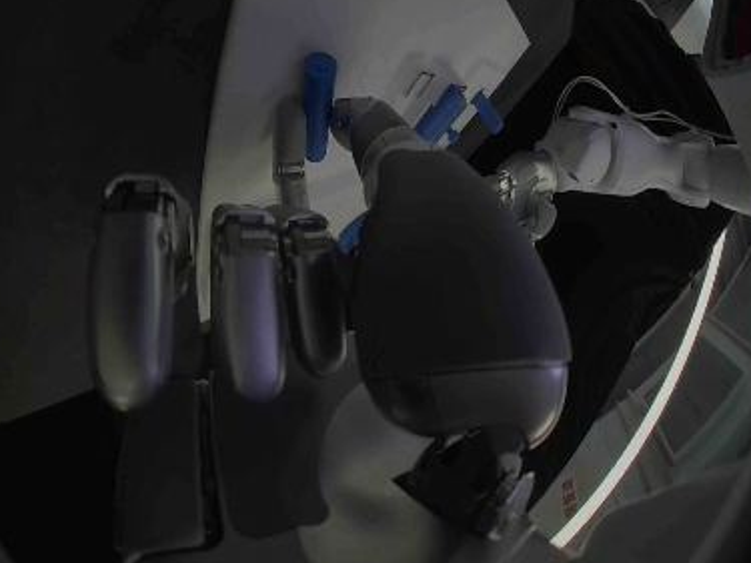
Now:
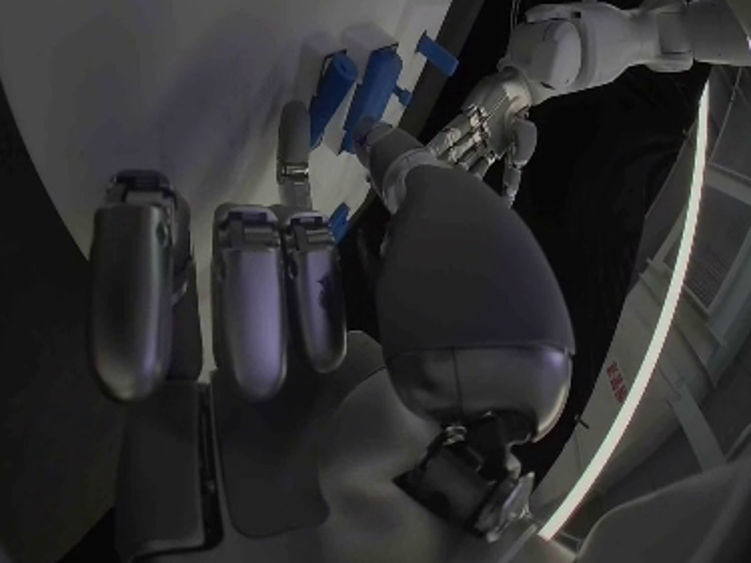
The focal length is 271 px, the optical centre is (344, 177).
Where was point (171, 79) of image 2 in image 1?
[323, 29]
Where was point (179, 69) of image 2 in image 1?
[331, 25]
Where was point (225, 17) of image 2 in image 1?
[370, 7]
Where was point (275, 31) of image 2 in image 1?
[391, 35]
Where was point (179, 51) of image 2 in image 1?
[337, 13]
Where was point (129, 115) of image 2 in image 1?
[288, 36]
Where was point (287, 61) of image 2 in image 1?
[389, 61]
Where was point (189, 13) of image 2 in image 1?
out of view
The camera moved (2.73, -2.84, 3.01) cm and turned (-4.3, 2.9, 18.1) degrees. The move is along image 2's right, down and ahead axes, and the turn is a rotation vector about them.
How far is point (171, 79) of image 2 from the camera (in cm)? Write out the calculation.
In image 1: (323, 29)
Lens distortion: too large to triangulate
Estimated depth ~ 8.0 cm
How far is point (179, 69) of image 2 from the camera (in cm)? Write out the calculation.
In image 1: (331, 25)
Lens distortion: too large to triangulate
Estimated depth ~ 8.1 cm
